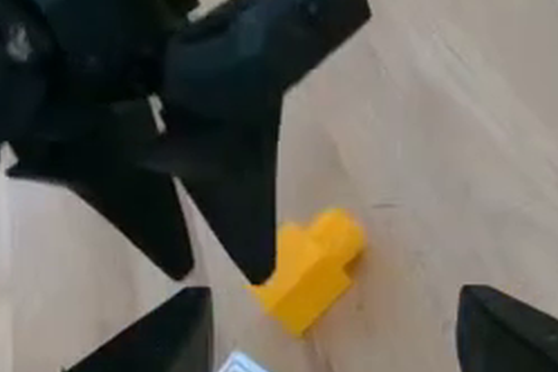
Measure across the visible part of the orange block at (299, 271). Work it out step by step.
Actual size: about 5.9 cm
Opposite edges: (264, 307), (353, 218)
Size in pixels = sqrt((353 - 264)^2 + (307 - 218)^2) = 126 px
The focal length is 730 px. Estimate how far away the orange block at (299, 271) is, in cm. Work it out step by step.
Depth = focal length * actual size / size in pixels = 730 * 5.9 / 126 = 34.2 cm
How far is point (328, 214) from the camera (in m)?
0.346
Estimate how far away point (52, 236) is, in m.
0.487
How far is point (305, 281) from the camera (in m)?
0.328
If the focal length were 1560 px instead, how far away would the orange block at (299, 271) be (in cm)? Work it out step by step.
Depth = focal length * actual size / size in pixels = 1560 * 5.9 / 126 = 73.0 cm
